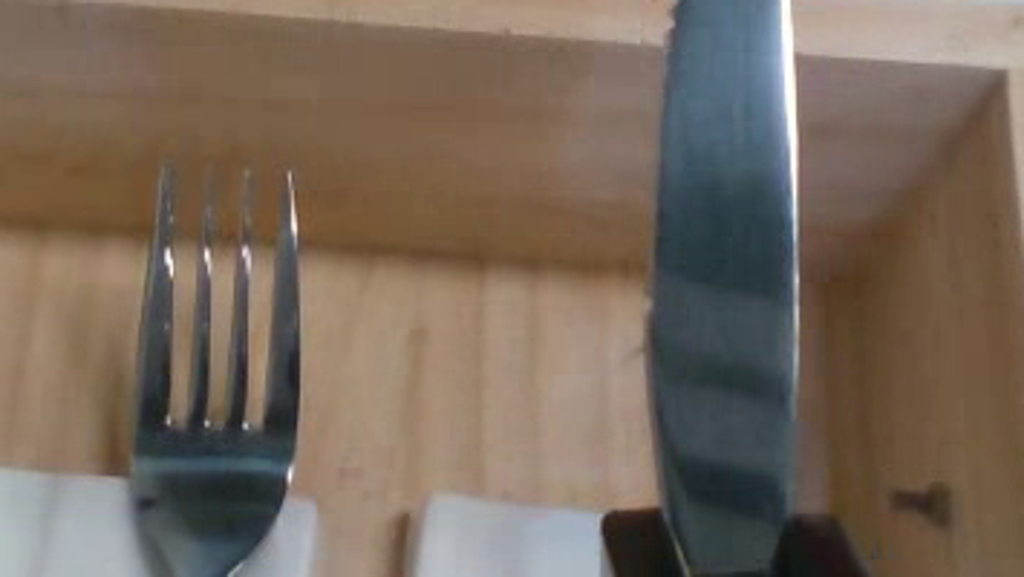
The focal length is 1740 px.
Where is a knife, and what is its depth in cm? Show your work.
Position in the image: (725, 214)
Edges: (653, 255), (797, 255)
Apparent size = 797 - 653 = 144 px
Actual size ≈ 1.5 cm
Distance = focal length * actual size / apparent size = 1740 * 1.5 / 144 = 18.1 cm
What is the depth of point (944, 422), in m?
0.332
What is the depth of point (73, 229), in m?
0.395
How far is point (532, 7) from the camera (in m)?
0.319
